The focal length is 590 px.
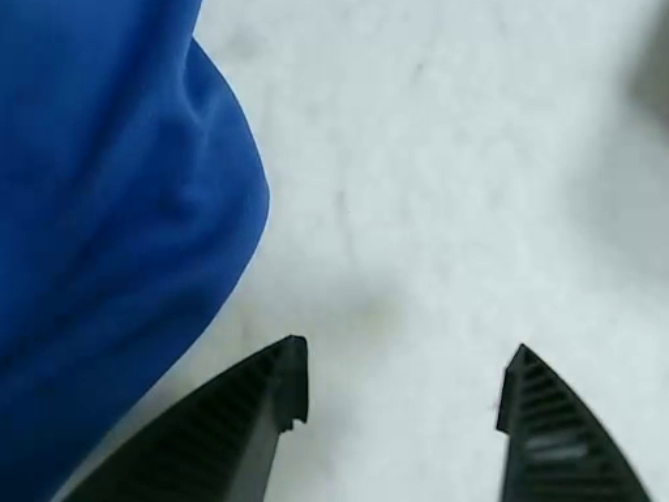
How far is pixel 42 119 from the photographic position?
0.520 feet

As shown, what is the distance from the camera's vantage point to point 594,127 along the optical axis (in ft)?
0.62

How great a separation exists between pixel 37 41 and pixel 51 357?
0.08 meters

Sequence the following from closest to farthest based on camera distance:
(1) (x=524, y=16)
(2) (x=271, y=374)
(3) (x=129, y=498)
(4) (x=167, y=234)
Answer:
(3) (x=129, y=498) < (2) (x=271, y=374) < (4) (x=167, y=234) < (1) (x=524, y=16)

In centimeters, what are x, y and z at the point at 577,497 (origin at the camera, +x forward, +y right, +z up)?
(8.5, 3.5, -3.6)

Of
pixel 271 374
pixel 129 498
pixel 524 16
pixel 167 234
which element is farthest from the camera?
pixel 524 16

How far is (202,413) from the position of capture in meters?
0.10

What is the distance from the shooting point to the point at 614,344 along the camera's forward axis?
169 mm

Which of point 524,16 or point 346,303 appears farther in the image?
point 524,16

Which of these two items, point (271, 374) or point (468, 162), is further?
point (468, 162)

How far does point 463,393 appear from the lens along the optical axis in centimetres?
15.8

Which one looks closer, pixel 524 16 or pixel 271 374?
pixel 271 374

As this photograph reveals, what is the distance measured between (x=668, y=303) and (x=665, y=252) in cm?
1.6

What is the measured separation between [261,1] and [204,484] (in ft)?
0.48

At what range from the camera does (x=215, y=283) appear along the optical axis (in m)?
0.15

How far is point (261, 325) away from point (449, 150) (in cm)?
7.7

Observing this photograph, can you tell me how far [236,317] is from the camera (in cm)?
15.3

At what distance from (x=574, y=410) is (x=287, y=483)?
7.3 centimetres

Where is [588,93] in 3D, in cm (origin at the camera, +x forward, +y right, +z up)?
(19.3, 8.3, 5.1)

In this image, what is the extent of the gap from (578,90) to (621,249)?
5.4cm

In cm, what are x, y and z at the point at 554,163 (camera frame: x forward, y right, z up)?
(18.4, 6.8, 2.7)

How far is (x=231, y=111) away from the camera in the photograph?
169 mm

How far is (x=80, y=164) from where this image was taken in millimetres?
158
